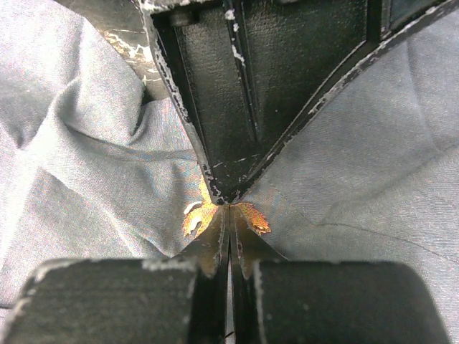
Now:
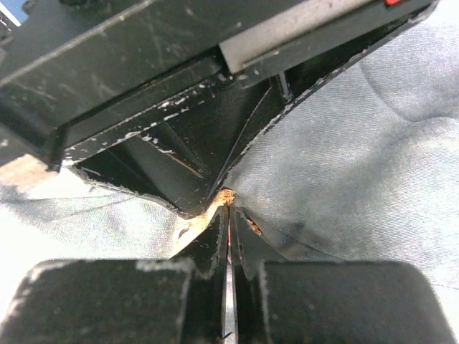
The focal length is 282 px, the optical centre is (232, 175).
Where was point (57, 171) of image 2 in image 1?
moved
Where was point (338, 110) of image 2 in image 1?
[385, 122]
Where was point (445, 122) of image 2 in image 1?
out of view
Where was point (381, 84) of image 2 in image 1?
[426, 107]
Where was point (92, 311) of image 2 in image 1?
on the gripper
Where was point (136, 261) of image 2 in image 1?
on the gripper
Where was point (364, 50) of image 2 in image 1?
moved
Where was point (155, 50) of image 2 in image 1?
out of view
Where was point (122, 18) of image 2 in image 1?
out of view
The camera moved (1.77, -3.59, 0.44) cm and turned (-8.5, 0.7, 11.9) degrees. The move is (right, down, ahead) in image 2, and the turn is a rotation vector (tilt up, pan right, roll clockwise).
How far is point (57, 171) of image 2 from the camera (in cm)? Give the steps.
In image 1: it moved, so can't triangulate
Estimated depth ≈ 5.4 cm
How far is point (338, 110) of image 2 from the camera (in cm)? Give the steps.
In image 1: (385, 122)
Lens distortion: small
Without the rotation = (385, 122) rotated by (8.5, -0.7, -11.9) degrees = (369, 46)
Parallax in y = 46 - 110 = -64 px
Pixels from centre = 46 - 175 = -129 px
Depth = (focal length * move down - pixels from centre * move ahead) / parallax = (282 * (-3.59) - (-129) * 0.44) / (-64) = (-1012.38 - (-56.76)) / (-64) = -955.62 / (-64) = 14.9 cm
